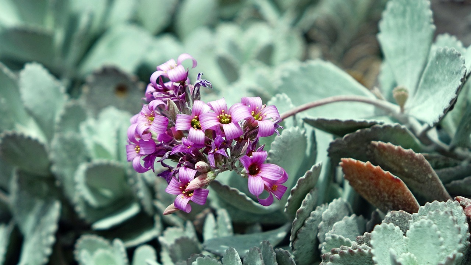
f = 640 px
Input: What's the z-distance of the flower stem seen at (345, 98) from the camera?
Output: 0.261 metres
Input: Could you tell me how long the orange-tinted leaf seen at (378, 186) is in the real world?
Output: 0.034 metres
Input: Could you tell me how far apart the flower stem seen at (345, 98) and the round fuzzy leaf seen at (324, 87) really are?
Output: 0.033 metres
